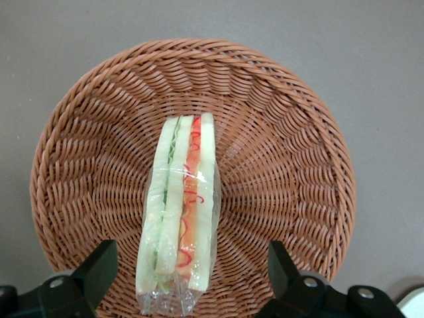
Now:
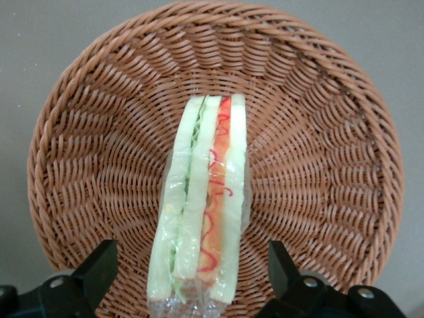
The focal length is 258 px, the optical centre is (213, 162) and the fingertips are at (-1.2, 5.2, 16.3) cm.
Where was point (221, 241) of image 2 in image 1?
[194, 241]
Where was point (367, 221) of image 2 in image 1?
[329, 214]
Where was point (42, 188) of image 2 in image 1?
[44, 209]
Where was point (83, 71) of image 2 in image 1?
[71, 105]
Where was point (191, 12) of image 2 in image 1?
[158, 49]
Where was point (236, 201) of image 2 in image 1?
[207, 207]
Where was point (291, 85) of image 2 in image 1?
[253, 101]
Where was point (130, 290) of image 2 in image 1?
[129, 293]
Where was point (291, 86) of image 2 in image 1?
[254, 101]
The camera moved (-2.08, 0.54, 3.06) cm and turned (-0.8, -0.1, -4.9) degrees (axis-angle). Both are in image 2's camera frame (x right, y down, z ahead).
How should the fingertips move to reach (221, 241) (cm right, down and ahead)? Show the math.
In image 1: (194, 241)
Lens distortion: small
Corrected for the turn = (194, 241) rotated by (0.8, 0.1, 4.9) degrees = (188, 235)
Shift in x = 188 - 221 = -33 px
Pixels from centre = 188 - 213 = -25 px
Depth = (focal length * move right - pixels from centre * move ahead) / shift = (258 * (-2.08) - (-25) * 3.06) / (-33) = (-536.64 - (-76.5)) / (-33) = -460.14 / (-33) = 13.9 cm
Right of the camera = (x - centre x) * depth / focal length = (221 - 213) * 13.9 / 258 = 0.4 cm
Down from the camera = (y - centre y) * depth / focal length = (241 - 162) * 13.9 / 258 = 4.3 cm
Offset = (right, down, depth) - fingertips = (0.4, 4.3, 13.9) - (-1.2, 5.2, 16.3) = (1.6, -0.9, -2.4) cm
Is that point where the fingertips would close? maybe
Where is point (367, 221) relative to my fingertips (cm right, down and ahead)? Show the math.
In image 1: (329, 214)
Lens distortion: small
Corrected for the turn = (329, 214) rotated by (0.8, 0.1, 4.9) degrees = (324, 220)
Shift in x = 324 - 367 = -43 px
Pixels from centre = 324 - 213 = 111 px
Depth = (focal length * move right - pixels from centre * move ahead) / shift = (258 * (-2.08) - 111 * 3.06) / (-43) = (-536.64 - 339.66) / (-43) = -876.3 / (-43) = 20.4 cm
Right of the camera = (x - centre x) * depth / focal length = (367 - 213) * 20.4 / 258 = 12.2 cm
Down from the camera = (y - centre y) * depth / focal length = (221 - 162) * 20.4 / 258 = 4.7 cm
Offset = (right, down, depth) - fingertips = (12.2, 4.7, 20.4) - (-1.2, 5.2, 16.3) = (13.4, -0.5, 4.1) cm
Is that point where the fingertips would close? no
